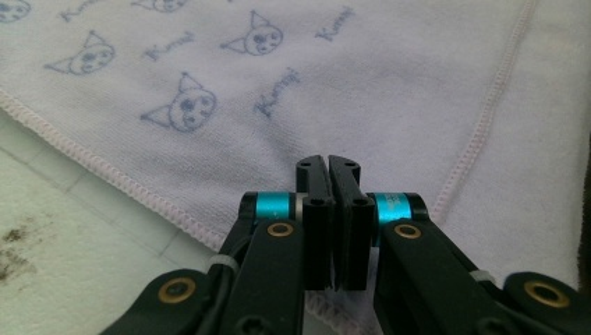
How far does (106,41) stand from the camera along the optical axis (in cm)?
14.8

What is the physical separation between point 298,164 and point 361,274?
0.124 ft

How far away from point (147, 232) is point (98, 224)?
0.019m

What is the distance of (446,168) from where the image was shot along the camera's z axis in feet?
0.372

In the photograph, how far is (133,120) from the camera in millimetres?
117

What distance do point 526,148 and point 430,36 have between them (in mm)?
80

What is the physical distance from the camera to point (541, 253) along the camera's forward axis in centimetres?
9.6

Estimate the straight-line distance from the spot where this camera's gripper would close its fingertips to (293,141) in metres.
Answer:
0.020

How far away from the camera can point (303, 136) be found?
0.388ft

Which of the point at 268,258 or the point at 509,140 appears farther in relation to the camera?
the point at 509,140

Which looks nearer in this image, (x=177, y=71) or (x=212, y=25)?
(x=177, y=71)

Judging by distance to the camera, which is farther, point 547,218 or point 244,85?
point 244,85

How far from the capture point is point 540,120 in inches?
5.34

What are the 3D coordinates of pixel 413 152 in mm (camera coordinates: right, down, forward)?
(47, -6, 120)

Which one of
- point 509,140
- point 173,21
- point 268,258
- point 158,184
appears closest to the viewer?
point 268,258

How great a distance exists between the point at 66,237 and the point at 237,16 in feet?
0.430

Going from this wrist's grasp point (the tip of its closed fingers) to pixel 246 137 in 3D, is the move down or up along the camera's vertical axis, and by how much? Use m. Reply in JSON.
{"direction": "up", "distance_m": 0.019}

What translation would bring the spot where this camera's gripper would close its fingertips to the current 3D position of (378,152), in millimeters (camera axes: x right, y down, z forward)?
(23, -13, 6)

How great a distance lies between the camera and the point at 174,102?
0.125 m

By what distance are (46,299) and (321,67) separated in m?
0.139

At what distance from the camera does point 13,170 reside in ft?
0.394

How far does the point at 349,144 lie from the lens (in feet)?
0.397

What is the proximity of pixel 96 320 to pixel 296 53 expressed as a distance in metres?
0.135

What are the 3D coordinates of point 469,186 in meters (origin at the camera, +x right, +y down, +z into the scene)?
(0.063, 0.007, 0.109)

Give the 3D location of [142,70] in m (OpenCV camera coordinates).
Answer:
(-0.070, -0.044, 0.138)

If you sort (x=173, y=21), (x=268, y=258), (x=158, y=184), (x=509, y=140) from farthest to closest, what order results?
(x=173, y=21)
(x=509, y=140)
(x=158, y=184)
(x=268, y=258)

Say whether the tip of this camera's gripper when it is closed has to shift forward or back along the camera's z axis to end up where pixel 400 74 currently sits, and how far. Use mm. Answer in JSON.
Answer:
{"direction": "forward", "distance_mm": 36}
